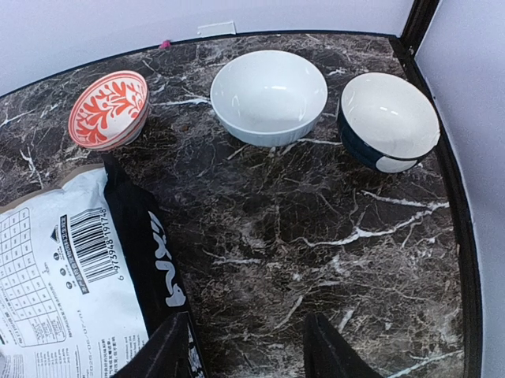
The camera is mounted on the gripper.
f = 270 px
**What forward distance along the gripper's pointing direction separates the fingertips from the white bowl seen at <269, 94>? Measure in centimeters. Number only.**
25.7

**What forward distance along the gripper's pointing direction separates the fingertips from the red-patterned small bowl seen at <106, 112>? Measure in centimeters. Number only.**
28.2

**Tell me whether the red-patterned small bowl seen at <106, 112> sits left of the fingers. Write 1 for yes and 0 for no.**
1

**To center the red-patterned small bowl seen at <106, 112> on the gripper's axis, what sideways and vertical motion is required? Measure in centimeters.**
19.4 left, 4.2 up

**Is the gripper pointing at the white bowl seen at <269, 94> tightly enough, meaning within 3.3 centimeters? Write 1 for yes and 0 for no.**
0

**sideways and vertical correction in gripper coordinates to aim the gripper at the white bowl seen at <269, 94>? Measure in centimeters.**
2.7 right, 5.7 up

